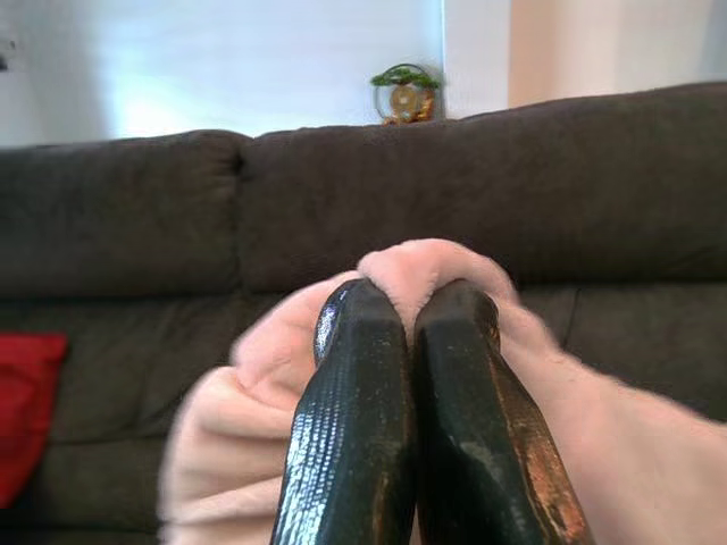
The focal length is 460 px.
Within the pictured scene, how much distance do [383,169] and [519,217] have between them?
0.548 ft

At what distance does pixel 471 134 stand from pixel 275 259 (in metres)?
0.29

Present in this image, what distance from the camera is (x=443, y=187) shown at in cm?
53.2

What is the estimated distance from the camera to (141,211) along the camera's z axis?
0.63 metres

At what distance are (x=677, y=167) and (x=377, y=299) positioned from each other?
0.54 meters

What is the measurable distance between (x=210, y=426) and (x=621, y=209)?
0.52 metres

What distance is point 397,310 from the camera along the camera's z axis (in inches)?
3.14

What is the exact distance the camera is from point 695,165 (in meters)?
0.49

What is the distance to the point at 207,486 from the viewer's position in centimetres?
10.3

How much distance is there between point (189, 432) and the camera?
0.11 metres

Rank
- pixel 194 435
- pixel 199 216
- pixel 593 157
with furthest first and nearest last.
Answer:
pixel 199 216, pixel 593 157, pixel 194 435

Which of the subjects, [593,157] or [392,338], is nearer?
[392,338]

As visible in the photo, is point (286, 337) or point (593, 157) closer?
point (286, 337)

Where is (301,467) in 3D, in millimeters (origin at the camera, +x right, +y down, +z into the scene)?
(-8, 25, 56)

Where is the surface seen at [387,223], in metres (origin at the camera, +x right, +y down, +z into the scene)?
(0.028, -0.050, 0.549)

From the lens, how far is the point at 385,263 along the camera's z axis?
9.3cm

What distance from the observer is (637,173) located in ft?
1.63

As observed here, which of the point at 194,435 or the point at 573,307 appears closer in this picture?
the point at 194,435

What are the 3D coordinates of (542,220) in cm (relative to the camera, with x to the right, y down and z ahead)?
(19.9, -5.0, 51.6)

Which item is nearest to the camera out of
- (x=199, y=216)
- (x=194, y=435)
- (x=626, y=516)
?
(x=626, y=516)

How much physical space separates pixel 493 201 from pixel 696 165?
21.5 cm

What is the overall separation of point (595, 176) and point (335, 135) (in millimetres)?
311

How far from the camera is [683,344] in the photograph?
20.00 inches
